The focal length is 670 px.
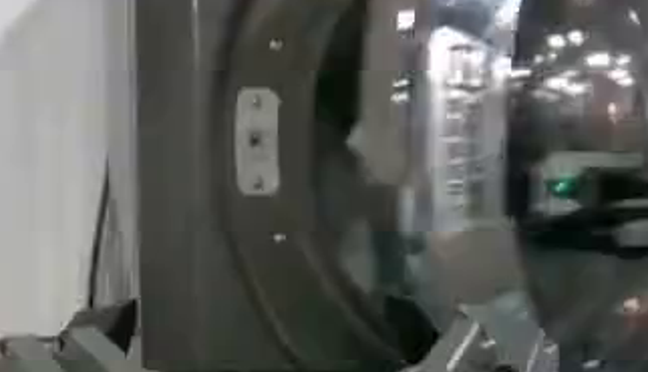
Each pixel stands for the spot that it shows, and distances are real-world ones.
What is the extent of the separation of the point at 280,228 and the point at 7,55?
35.79 inches

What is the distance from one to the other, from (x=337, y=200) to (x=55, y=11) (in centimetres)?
93.3

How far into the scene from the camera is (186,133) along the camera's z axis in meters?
0.50

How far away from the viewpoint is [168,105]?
0.51 meters

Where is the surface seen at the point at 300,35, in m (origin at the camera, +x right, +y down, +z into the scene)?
(-0.020, -0.123, 0.541)

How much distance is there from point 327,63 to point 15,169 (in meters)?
0.88

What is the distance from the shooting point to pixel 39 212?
121.4cm

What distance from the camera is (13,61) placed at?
1.19 m

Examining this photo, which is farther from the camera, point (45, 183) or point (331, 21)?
point (45, 183)

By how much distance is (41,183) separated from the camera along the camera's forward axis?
1216 millimetres

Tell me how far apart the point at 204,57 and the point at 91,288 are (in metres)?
0.87

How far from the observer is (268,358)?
0.52m

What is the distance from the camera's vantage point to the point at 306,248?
0.55 meters

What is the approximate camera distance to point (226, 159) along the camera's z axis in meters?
0.52

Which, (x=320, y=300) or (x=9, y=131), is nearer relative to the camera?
(x=320, y=300)

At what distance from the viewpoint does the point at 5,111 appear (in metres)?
1.19

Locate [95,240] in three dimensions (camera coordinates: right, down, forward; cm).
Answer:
(-44.4, 10.6, 124.8)

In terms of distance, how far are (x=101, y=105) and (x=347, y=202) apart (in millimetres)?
864

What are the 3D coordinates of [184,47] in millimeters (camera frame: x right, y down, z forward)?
(-109, -107, 502)

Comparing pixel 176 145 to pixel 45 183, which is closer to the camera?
pixel 176 145
